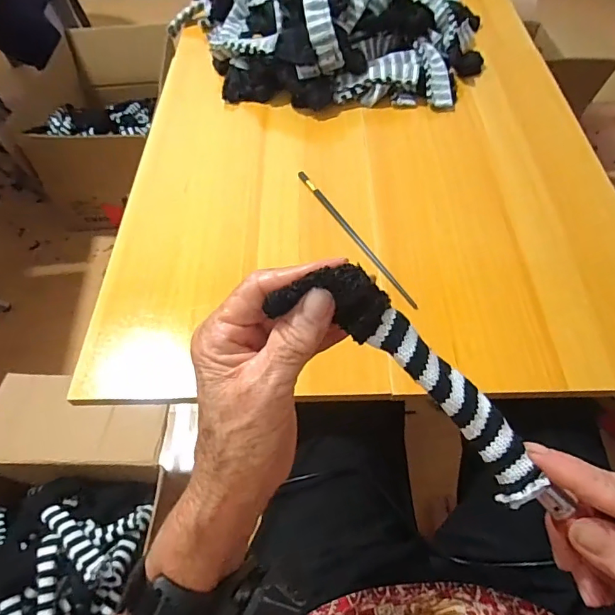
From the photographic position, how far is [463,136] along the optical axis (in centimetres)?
62.7

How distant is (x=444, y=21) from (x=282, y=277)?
66.7 centimetres

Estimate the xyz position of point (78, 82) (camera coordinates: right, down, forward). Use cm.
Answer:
(-67.7, -66.4, 138.0)

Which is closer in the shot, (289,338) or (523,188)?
(289,338)

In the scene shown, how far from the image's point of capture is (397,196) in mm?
556

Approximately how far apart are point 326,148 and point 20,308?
908 mm

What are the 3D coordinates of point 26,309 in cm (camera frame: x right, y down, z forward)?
(-68.1, 0.6, 113.9)

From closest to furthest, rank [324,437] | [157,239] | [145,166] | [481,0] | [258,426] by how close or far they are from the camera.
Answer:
1. [258,426]
2. [324,437]
3. [157,239]
4. [145,166]
5. [481,0]

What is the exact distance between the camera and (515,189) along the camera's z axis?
56.3cm

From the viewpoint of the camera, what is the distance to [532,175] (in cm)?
57.3

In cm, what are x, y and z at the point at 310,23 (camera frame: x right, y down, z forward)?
(0.5, -38.2, 62.0)

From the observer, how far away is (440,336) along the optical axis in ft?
1.49

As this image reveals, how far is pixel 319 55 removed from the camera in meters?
0.63

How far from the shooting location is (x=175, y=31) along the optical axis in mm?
825

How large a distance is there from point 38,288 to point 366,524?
1078 mm

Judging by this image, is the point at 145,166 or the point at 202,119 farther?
the point at 202,119

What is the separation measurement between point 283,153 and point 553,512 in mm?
523

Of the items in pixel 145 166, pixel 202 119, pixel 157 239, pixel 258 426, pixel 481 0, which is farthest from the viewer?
pixel 481 0

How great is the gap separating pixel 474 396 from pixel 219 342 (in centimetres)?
13.1

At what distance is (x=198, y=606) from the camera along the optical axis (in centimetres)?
24.7

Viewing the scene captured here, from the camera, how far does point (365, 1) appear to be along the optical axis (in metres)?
0.66

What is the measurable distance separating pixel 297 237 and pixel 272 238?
29 mm
